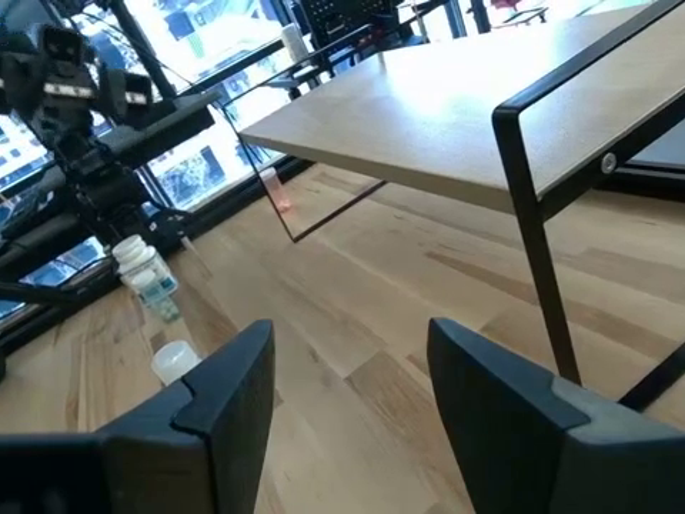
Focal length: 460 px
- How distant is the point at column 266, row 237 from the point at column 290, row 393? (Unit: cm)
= 30.4
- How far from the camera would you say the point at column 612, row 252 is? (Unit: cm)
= 35.2
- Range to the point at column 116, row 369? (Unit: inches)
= 19.3
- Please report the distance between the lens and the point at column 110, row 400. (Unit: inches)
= 17.4
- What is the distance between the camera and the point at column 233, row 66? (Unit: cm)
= 347.0
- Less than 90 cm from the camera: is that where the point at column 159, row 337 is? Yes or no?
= yes
